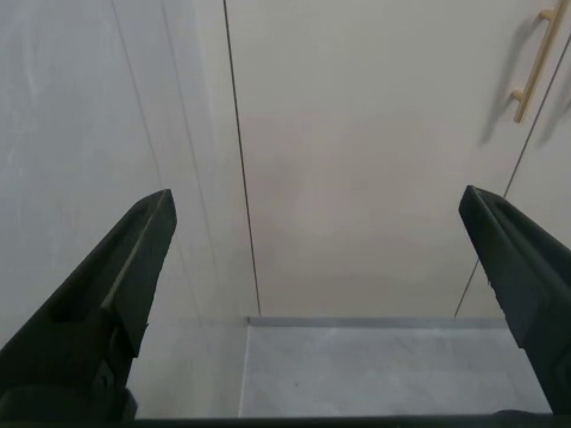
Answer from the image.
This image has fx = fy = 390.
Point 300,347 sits 0.80 m from the camera.
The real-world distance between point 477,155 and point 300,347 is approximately 0.51 m.
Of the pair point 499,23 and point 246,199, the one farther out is point 246,199.
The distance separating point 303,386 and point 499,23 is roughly 0.67 m.
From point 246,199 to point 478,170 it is 0.33 m.
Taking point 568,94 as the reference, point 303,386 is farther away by 0.29 m.
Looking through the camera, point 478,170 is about 0.53 m away.
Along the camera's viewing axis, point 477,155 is 0.51 m out.
